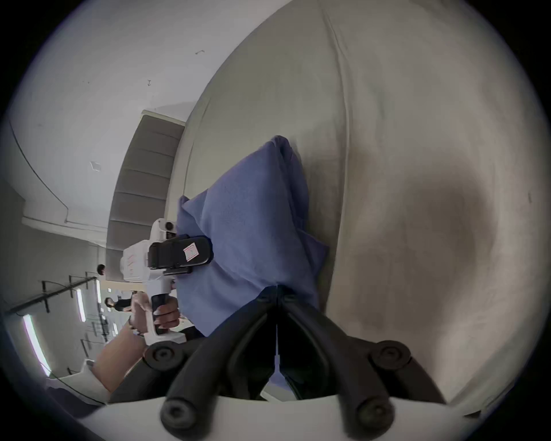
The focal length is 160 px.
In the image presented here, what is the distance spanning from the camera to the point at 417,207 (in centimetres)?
6.5

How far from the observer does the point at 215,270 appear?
168 mm

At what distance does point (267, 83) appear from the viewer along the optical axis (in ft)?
0.61

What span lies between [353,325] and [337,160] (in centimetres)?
11.0

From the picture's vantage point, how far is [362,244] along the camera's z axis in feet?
0.29

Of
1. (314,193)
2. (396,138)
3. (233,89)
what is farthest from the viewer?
(233,89)

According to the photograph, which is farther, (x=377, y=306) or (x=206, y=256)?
(x=206, y=256)

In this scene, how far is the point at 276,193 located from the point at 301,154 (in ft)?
0.14

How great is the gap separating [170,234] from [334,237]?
25.2 centimetres

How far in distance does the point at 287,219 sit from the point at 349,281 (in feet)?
0.19

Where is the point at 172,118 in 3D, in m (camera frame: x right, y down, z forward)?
(-0.788, -0.789, 0.927)

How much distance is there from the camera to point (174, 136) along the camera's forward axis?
917 mm

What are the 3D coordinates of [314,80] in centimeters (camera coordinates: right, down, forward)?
(4.1, -14.4, 12.3)

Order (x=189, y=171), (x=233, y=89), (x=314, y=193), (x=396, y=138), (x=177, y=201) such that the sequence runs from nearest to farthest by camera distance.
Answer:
(x=396, y=138), (x=314, y=193), (x=233, y=89), (x=189, y=171), (x=177, y=201)

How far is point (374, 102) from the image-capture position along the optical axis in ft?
0.27

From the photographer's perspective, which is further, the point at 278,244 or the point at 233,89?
the point at 233,89

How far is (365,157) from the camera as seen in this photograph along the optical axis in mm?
89

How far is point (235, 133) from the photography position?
22.6 cm

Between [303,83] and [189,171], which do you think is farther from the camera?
[189,171]

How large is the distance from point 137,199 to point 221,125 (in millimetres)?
814

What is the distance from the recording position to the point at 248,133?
197mm

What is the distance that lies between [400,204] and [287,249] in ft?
0.25

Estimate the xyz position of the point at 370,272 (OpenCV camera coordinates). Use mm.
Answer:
(55, 30, 81)
